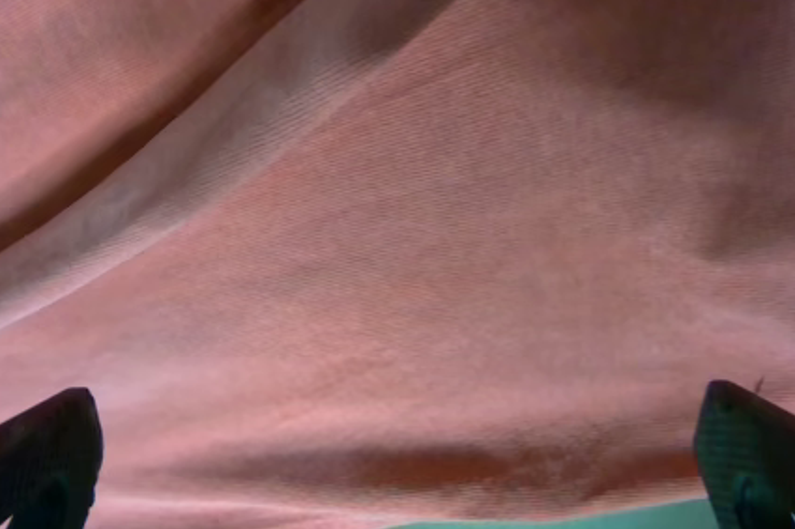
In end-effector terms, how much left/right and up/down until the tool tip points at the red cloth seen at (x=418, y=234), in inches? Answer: 0.2 inches to the right, 0.3 inches up.
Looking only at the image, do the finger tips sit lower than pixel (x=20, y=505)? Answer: No.
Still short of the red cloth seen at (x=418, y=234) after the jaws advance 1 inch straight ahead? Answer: Yes.
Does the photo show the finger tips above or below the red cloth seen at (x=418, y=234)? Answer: Below.
